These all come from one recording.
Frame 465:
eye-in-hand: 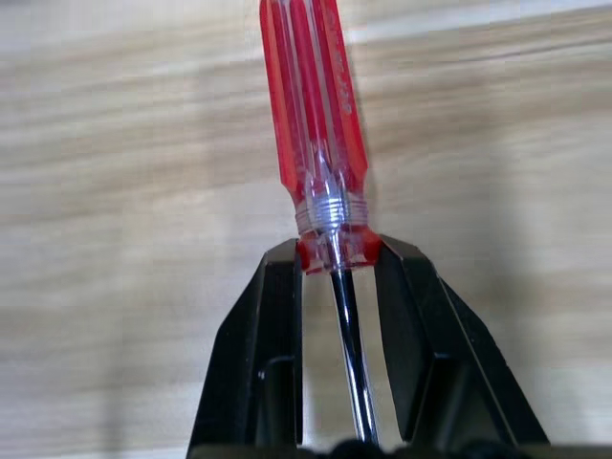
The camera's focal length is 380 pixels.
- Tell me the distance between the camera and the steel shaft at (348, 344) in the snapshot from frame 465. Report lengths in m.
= 0.096
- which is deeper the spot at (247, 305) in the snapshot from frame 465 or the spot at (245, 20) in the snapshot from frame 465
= spot at (245, 20) in the snapshot from frame 465
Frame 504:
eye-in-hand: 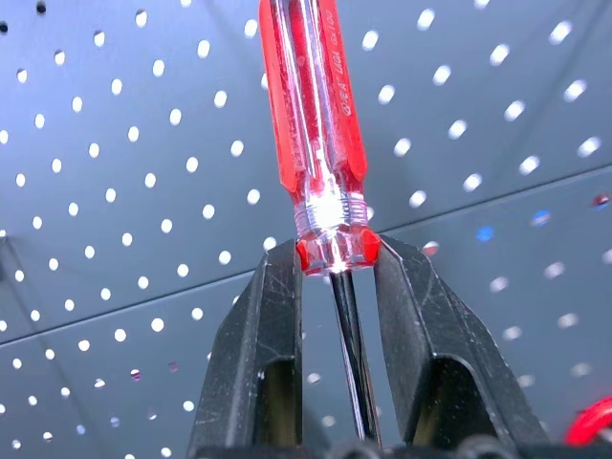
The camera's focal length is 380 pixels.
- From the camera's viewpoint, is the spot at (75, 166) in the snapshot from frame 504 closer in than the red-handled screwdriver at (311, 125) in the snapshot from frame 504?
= no
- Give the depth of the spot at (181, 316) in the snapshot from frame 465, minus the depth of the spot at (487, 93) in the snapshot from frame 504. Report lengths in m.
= -0.034
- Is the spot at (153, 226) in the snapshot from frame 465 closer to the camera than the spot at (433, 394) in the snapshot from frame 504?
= no
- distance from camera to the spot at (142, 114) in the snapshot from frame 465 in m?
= 0.150
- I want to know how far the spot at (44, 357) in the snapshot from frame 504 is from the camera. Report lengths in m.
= 0.222
